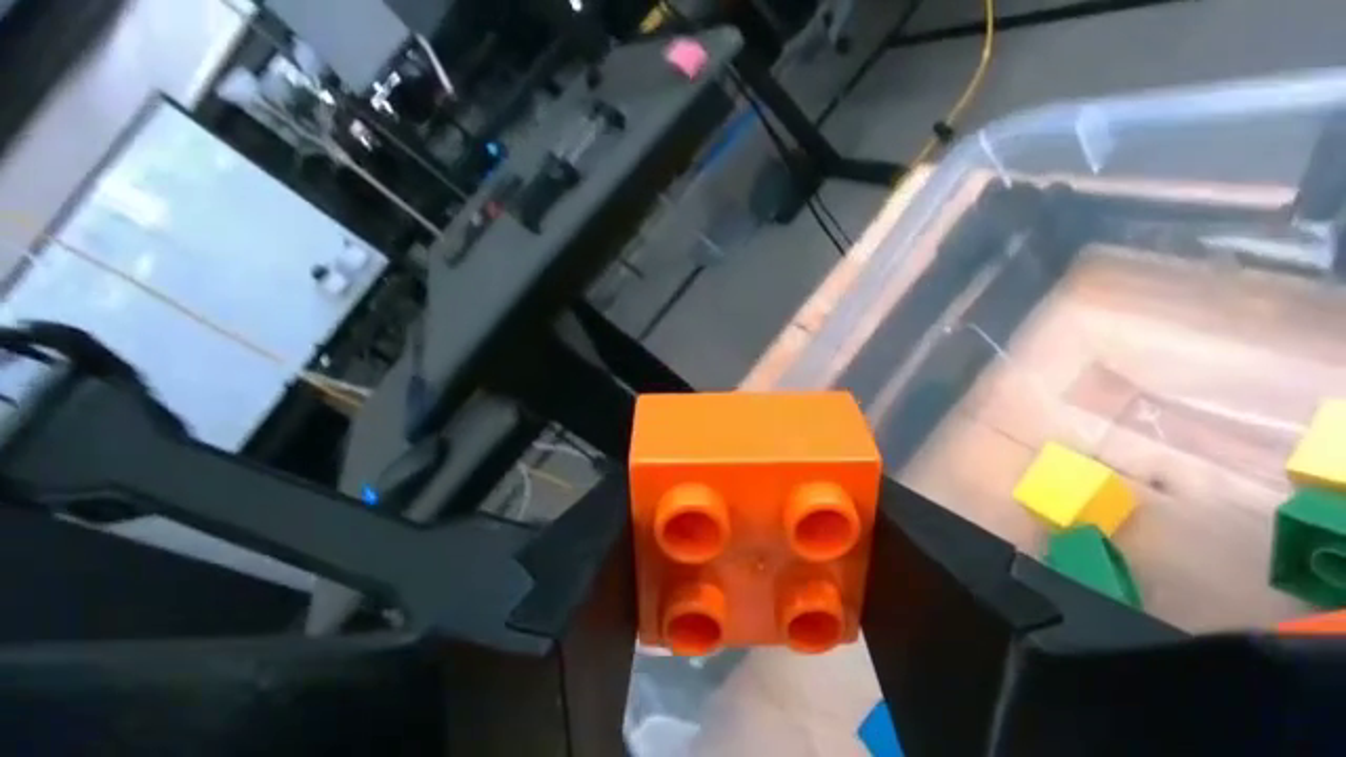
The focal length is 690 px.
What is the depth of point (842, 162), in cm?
239.4
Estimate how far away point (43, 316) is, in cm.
214.6
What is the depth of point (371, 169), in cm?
267.7
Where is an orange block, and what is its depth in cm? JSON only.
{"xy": [753, 463], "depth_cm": 8.5}
